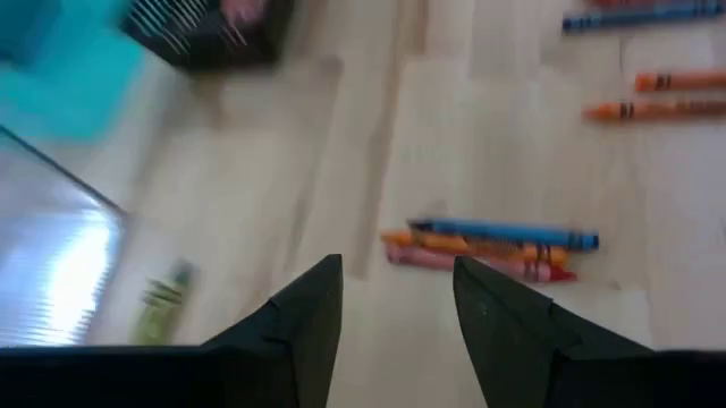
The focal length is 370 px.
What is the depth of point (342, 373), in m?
0.179
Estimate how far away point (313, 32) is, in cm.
28.0
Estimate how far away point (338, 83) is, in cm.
25.5
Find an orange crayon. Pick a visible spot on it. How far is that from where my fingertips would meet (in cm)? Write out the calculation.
Where the fingertips would meet: at (400, 271), depth ≈ 11.0 cm
Orange crayon: at (449, 244), depth ≈ 18.7 cm
Forward = object depth - fingertip depth = 18.7 - 11.0 = 7.7 cm
Right of the fingertips ≈ 3.2 cm
Down from the fingertips ≈ 0.0 cm
Total distance = √(forward² + right² + down²) = √(7.7² + 3.2² + 0.0²) = 8.3 cm
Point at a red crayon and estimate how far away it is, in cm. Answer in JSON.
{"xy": [404, 255], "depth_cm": 19.1}
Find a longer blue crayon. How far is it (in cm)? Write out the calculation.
Position in the image: (575, 239)
Edges: (408, 221), (598, 243)
Size in the image = √((598 - 408)² + (243 - 221)²) = 191 px
True size ≈ 9.2 cm
Depth = focal length · true size / size in the image = 370 · 9.2 / 191 = 17.8 cm
